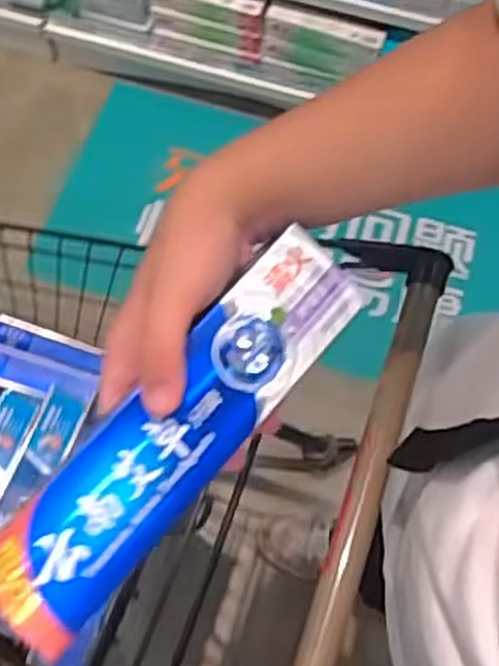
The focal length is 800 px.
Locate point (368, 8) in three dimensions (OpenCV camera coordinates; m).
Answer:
(0.215, -0.582, 1.390)

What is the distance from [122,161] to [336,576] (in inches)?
54.86

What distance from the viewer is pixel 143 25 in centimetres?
155.9

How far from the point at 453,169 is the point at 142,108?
1.42 m

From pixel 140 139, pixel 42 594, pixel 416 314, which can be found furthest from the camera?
pixel 140 139

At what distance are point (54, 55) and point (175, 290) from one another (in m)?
1.47

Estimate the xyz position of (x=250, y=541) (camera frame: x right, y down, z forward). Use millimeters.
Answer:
(0, 342, 1391)

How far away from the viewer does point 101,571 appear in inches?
14.73

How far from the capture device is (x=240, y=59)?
156.2 cm

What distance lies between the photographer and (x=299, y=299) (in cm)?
40.8

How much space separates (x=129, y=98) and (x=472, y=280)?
834 millimetres

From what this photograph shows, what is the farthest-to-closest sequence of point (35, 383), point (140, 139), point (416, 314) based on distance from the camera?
point (140, 139)
point (35, 383)
point (416, 314)

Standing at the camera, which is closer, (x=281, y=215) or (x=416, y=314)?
(x=281, y=215)

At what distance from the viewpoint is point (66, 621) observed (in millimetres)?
368

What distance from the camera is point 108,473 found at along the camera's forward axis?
1.242 feet

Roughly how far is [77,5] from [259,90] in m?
0.41

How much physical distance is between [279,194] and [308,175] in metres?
0.02

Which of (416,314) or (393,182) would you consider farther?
(416,314)

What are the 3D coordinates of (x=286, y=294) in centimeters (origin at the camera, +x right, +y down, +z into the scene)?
(1.8, -2.0, 40.8)

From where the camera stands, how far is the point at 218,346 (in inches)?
15.55

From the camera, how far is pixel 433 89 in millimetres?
398

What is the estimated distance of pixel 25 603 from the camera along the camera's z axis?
36.5 cm
